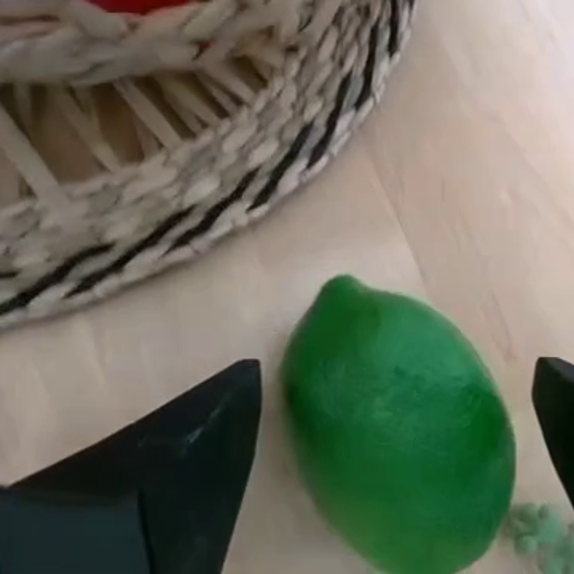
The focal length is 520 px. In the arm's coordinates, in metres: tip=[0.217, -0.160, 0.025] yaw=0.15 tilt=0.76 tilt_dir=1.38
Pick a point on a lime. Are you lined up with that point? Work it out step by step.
Lime: pixel (391, 418)
Where the gripper would land if it went straight down: (397, 377)
Gap right in the picture ≈ -0.002 m
Gap up in the picture ≈ -0.010 m
Picture right, in the arm's axes = (cos(yaw), sin(yaw)) = (cos(0.15), sin(0.15)) = (0.989, 0.149)
Picture up, in the arm's axes = (-sin(yaw), cos(yaw)) = (-0.149, 0.989)
Move = gap right × picture right + gap up × picture up = -0.002 × (0.989, 0.149) + (-0.010) × (-0.149, 0.989) = (0.000, -0.010) m
Target = tip + move = (0.217, -0.160) + (0.000, -0.010) = (0.217, -0.170) m
Distance to move = √(0.000² + (-0.010)²) = 0.010 m
Lined up (within 0.02 m)? 0.010 < 0.02, so yes
